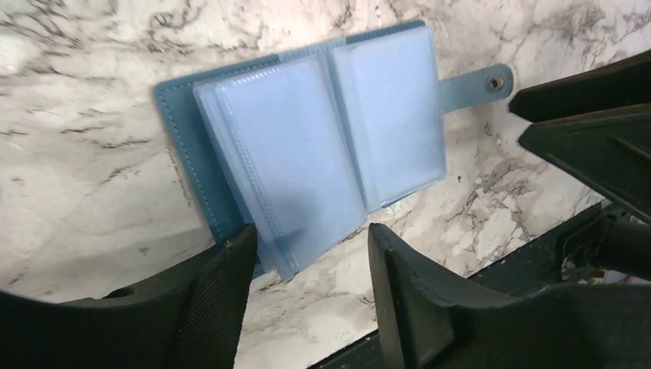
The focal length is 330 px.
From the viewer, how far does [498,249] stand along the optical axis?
0.994 ft

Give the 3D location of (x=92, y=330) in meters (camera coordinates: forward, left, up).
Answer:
(0.047, 0.034, -0.020)

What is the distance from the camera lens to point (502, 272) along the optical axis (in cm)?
31.4

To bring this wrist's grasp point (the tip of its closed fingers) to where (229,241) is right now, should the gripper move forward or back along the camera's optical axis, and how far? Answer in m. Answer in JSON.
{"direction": "back", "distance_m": 0.032}

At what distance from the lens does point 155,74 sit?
137mm

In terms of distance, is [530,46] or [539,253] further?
[539,253]

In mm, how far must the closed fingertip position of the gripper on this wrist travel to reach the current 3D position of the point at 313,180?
29

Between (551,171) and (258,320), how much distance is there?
1.019 feet

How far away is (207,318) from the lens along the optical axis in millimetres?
88

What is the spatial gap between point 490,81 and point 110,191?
255 mm

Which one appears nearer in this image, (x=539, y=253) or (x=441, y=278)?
(x=441, y=278)

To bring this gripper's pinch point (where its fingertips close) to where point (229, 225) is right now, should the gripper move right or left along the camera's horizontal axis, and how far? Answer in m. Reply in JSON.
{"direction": "left", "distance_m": 0.042}

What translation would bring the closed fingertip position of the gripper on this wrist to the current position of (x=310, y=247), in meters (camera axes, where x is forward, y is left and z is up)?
(0.022, 0.002, -0.011)

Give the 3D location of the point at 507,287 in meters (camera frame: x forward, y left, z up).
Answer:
(0.323, -0.174, -0.096)

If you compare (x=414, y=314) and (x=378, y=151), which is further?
(x=378, y=151)

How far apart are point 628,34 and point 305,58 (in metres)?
0.405

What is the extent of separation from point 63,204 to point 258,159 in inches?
3.06

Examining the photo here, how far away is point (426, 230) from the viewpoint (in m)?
0.245

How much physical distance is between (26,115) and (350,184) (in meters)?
0.140

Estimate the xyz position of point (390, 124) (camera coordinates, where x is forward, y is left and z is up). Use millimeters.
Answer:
(195, -36, 37)

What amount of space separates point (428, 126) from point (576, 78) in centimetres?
8.4

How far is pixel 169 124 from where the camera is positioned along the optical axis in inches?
5.62

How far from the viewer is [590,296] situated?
33 millimetres

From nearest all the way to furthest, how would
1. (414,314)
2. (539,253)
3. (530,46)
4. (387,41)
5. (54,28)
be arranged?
(414,314), (54,28), (387,41), (530,46), (539,253)

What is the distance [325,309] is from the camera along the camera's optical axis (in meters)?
0.209

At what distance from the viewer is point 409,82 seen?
19.5cm

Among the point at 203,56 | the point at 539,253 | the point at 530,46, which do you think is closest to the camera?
the point at 203,56
